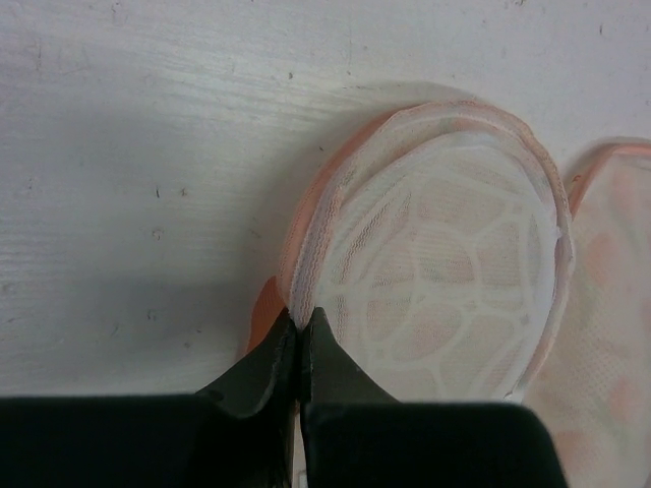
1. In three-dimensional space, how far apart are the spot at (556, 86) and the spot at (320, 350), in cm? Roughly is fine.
That's roughly 18 cm.
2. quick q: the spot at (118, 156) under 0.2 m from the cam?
yes
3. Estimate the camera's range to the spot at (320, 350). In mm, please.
It's roughly 100 mm from the lens.
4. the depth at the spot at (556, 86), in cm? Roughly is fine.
About 19 cm.
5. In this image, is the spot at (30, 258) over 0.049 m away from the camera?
yes
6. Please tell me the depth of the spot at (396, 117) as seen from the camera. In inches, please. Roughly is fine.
It's 6 in away.
